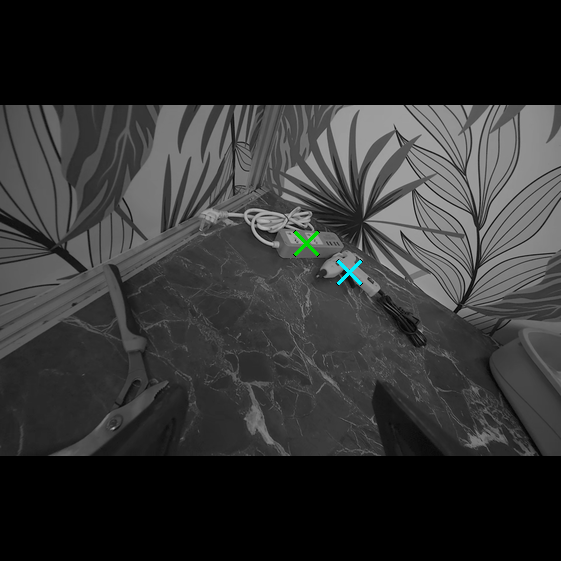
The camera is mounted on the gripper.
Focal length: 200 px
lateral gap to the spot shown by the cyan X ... Right: 148 mm.
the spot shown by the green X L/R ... Right.
